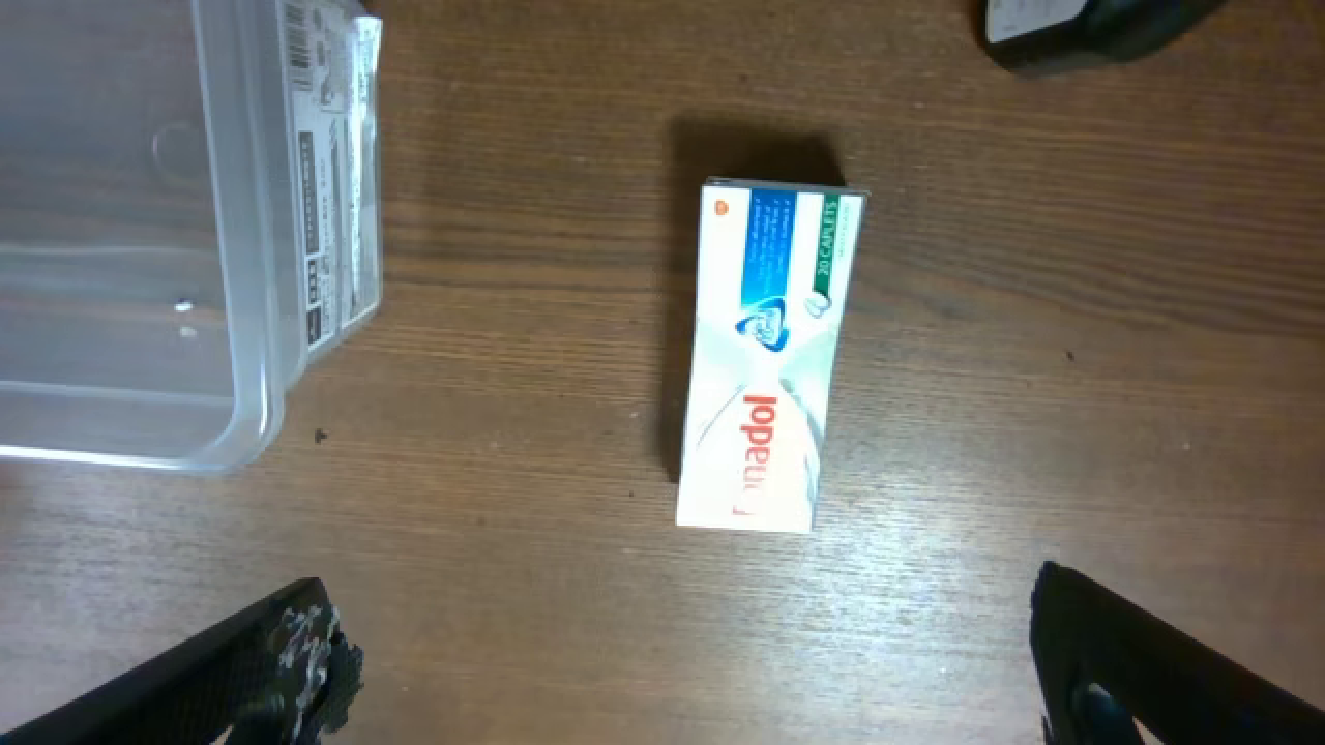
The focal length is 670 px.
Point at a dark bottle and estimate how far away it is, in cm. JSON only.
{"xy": [1050, 38], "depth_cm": 18.4}
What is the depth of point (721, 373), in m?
0.224
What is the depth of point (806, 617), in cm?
29.0
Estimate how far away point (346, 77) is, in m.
0.195
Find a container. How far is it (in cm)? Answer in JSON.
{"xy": [191, 224], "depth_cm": 23.7}
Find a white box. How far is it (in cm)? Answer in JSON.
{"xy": [779, 228], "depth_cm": 20.9}
